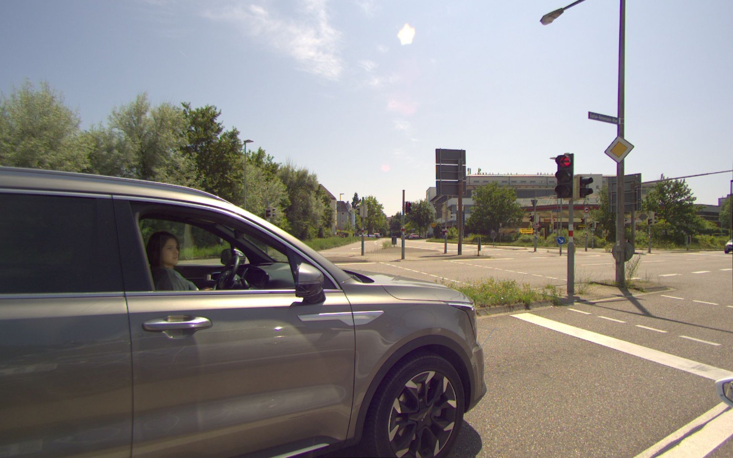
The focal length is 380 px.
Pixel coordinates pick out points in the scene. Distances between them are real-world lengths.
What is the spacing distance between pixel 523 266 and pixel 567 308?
8.17m

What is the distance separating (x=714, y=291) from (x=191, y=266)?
12.5 m

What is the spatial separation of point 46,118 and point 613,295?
23.2 m

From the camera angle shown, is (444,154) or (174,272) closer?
(174,272)

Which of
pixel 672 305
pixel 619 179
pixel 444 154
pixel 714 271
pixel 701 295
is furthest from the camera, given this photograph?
pixel 619 179

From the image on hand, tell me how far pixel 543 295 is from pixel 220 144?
23.8m

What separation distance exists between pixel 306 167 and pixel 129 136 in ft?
76.0

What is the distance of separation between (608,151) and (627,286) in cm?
388

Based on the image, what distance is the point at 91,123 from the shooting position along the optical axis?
2116cm

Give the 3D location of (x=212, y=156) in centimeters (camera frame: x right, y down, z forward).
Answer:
(-1114, -512, 2662)

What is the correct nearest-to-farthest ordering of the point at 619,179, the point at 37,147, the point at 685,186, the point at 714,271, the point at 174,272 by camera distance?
the point at 174,272 < the point at 714,271 < the point at 37,147 < the point at 619,179 < the point at 685,186

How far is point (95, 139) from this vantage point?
66.7 feet

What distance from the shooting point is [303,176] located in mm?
43735

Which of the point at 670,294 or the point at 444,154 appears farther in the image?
the point at 444,154

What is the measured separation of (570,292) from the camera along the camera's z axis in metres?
9.19

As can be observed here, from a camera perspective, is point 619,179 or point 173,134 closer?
point 173,134

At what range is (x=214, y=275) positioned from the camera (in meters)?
3.28

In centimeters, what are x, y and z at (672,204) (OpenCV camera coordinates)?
(4155, -357, 5147)

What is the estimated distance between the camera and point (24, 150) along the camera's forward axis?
54.1ft

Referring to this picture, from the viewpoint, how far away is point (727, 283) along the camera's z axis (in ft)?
37.3

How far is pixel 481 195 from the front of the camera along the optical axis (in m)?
57.6

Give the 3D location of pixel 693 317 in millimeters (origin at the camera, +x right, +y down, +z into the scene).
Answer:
(5947, 1510, 6895)

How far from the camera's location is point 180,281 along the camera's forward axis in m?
3.08
